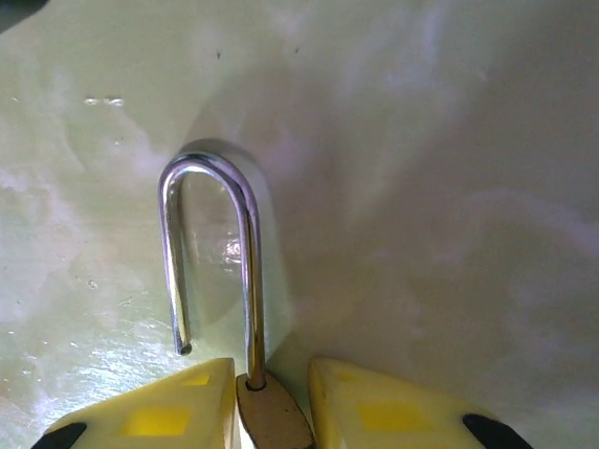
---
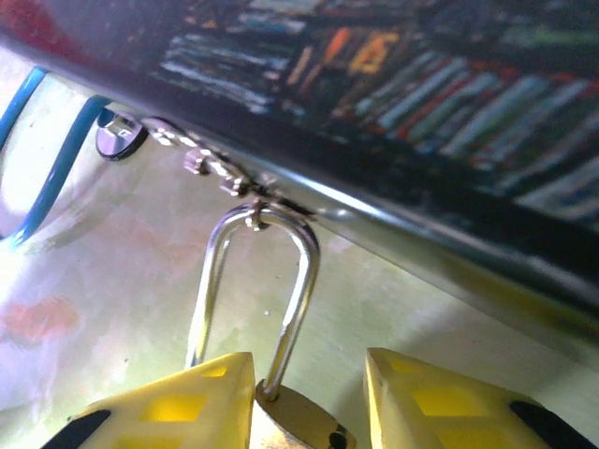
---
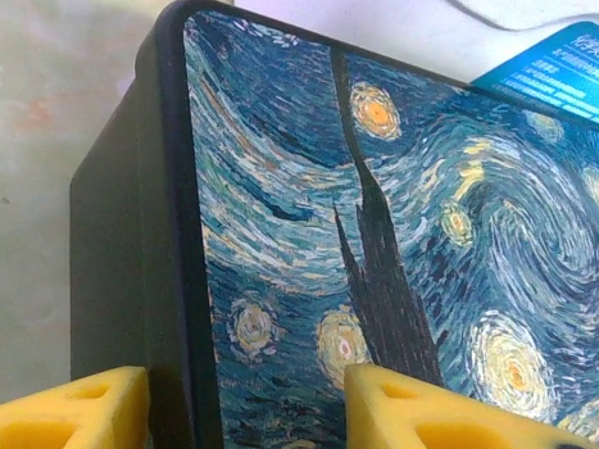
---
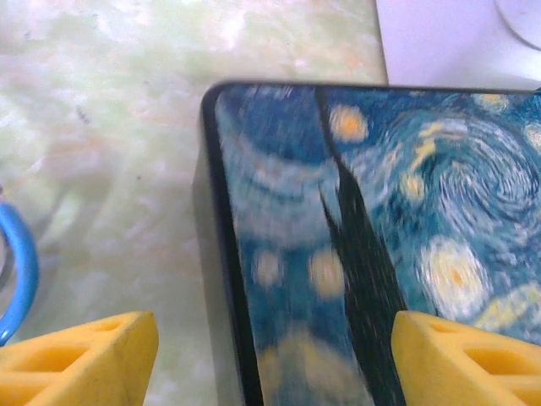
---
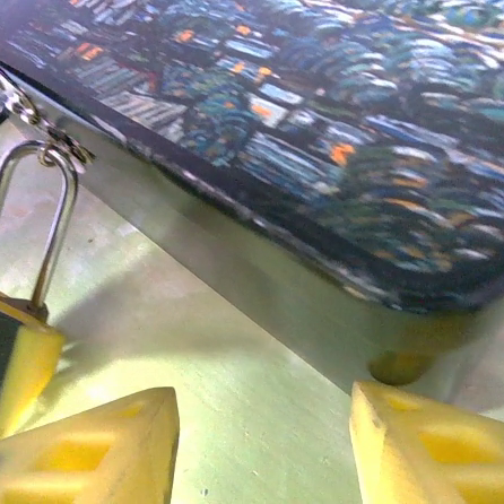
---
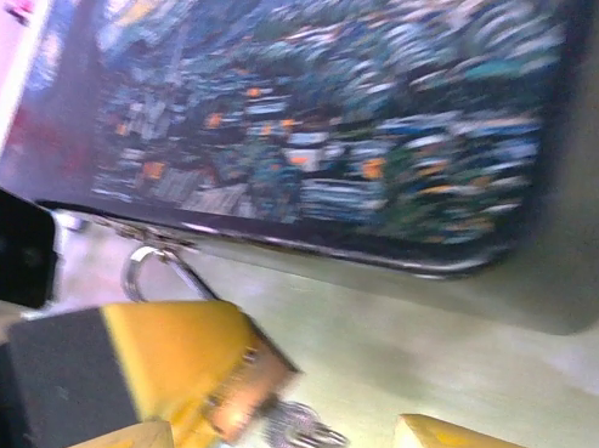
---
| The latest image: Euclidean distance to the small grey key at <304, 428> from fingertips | 0.05m |
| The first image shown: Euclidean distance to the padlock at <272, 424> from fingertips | 0.01m |
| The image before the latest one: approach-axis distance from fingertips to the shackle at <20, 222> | 0.12m |
